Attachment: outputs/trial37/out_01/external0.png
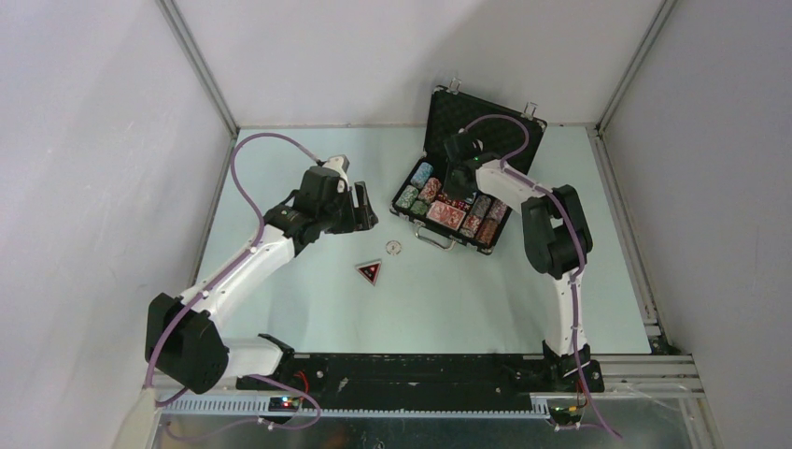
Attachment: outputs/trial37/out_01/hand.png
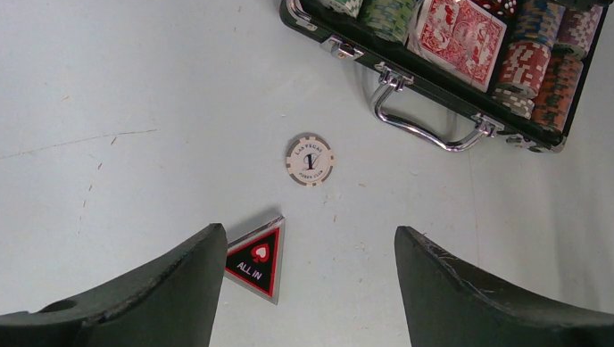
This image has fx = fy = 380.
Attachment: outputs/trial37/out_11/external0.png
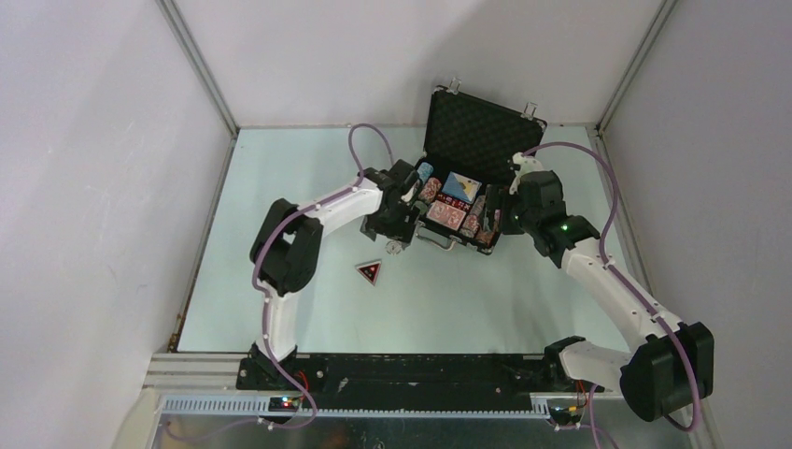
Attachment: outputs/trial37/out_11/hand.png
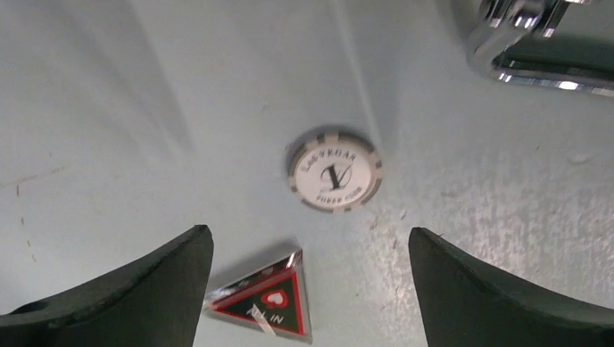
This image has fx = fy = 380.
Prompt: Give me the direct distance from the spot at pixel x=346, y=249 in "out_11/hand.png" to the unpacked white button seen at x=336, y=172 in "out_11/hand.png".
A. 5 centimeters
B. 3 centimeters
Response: A

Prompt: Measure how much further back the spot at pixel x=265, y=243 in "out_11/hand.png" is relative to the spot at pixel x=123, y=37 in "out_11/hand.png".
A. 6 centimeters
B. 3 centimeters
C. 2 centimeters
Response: A

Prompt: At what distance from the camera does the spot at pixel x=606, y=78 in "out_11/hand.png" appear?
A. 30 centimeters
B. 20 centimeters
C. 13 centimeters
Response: C

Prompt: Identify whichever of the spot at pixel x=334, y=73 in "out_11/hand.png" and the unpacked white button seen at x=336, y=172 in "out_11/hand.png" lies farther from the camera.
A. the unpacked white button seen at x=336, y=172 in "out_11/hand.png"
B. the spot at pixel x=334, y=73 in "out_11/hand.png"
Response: A

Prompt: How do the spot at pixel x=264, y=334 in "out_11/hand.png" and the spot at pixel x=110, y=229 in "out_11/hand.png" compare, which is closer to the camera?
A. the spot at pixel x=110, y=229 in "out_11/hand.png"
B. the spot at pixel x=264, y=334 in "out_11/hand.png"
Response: A

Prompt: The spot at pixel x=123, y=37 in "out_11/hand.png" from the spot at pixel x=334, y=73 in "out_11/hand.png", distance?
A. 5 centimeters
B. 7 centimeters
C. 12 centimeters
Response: B

